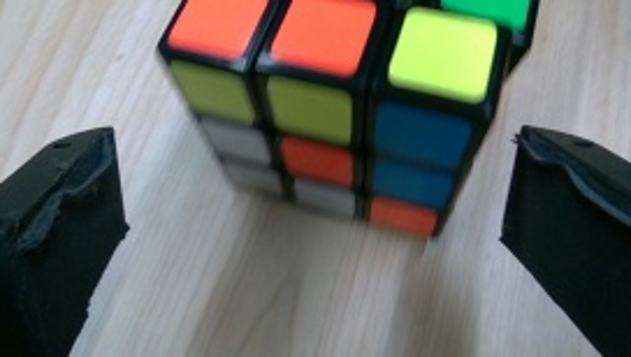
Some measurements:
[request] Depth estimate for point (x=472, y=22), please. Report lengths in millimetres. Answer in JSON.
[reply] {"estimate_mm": 84}
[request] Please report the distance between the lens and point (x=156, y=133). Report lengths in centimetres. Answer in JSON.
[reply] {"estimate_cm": 14.1}
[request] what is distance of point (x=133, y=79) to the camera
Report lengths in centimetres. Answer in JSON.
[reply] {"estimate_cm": 14.8}
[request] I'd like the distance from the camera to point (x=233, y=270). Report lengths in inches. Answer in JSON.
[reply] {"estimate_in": 5.0}
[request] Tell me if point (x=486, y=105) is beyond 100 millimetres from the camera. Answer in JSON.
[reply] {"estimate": false}
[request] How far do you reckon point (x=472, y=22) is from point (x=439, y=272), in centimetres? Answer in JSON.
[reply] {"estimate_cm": 6.5}
